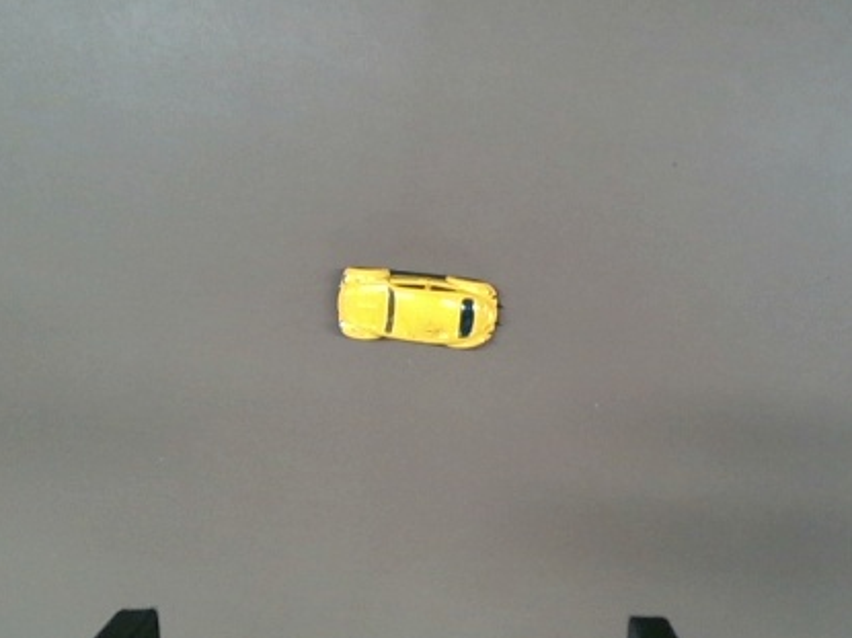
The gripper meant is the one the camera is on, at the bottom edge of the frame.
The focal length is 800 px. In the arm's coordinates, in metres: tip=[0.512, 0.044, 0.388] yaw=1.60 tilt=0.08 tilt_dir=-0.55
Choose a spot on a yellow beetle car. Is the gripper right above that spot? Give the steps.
Yellow beetle car: at (444, 310)
Going straight down, the gripper lands at: (453, 336)
Offset right in the image ~ -0.007 m
Offset up in the image ~ 0.017 m
Image right, in the arm's axes = (cos(yaw), sin(yaw)) = (cos(1.60), sin(1.60)) = (-0.029, 1.000)
Image up, in the arm's axes = (-sin(yaw), cos(yaw)) = (-1.000, -0.029)
Move = offset right * image right + offset up * image up = -0.007 * (-0.029, 1.000) + 0.017 * (-1.000, -0.029) = (-0.017, -0.007) m
New position = tip + move = (0.512, 0.044) + (-0.017, -0.007) = (0.495, 0.037) m
Distance to move = sqrt((-0.017)**2 + (-0.007)**2) = 0.018 m
Lined up (within 0.02 m)? 0.018 < 0.02, so yes
